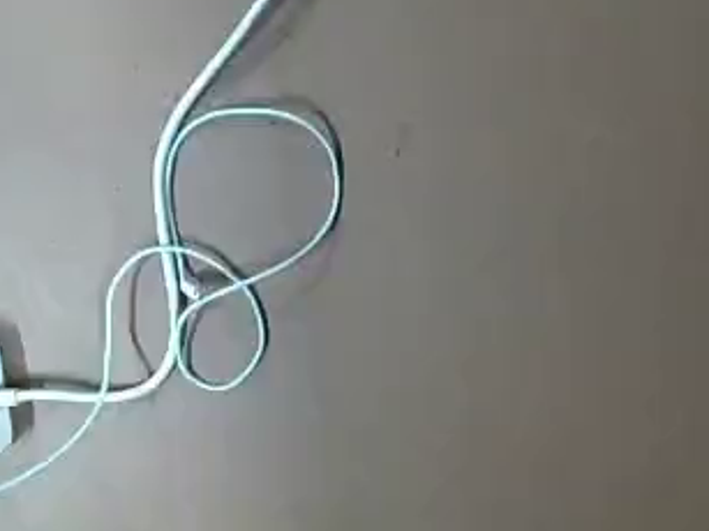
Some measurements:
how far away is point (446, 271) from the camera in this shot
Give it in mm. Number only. 604
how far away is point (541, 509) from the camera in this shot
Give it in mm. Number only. 629
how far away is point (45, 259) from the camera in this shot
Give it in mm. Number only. 648
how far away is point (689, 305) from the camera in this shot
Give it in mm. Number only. 581
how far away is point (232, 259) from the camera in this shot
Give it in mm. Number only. 627
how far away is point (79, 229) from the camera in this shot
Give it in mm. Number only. 640
